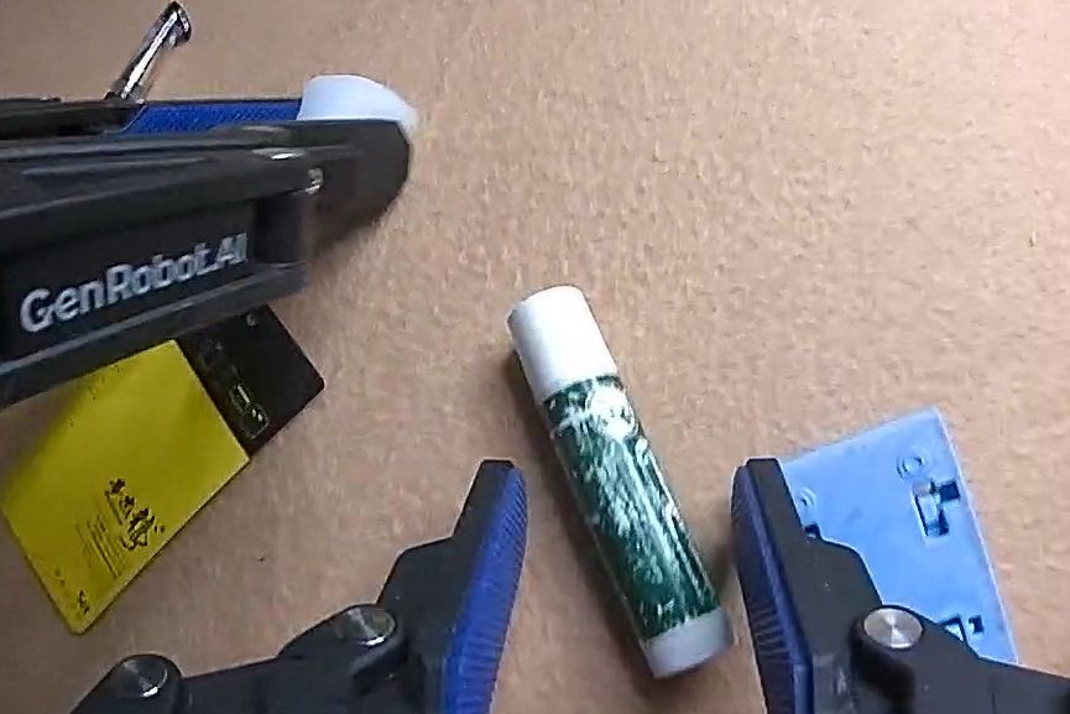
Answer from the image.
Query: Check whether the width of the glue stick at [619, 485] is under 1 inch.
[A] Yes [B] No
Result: A
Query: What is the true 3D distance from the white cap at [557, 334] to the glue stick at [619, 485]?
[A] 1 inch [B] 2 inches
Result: A
